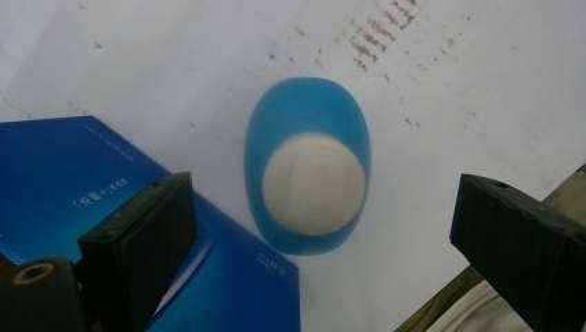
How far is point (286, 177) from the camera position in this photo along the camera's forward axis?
0.090 m

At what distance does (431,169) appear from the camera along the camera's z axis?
0.291m

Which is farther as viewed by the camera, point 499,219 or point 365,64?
point 365,64

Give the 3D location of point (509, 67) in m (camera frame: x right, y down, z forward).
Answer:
(0.197, -0.089, 0.268)

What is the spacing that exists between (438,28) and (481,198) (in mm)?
232

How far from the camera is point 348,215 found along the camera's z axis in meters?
0.095

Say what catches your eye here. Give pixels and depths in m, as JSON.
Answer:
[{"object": "bottle", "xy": [308, 166], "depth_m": 0.086}, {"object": "box", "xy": [75, 172], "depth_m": 0.197}]

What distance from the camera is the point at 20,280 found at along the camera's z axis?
56 mm

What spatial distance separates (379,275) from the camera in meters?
0.319

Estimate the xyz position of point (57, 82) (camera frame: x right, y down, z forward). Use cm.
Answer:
(-21.0, -7.5, 26.5)

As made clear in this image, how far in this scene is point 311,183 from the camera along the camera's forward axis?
8.7 centimetres

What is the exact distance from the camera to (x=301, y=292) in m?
0.322

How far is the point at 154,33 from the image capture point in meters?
0.258

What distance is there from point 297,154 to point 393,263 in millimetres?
272

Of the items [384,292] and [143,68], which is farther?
[384,292]

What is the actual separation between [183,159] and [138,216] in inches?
8.88

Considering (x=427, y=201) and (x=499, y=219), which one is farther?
(x=427, y=201)

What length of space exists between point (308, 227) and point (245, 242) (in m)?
0.196
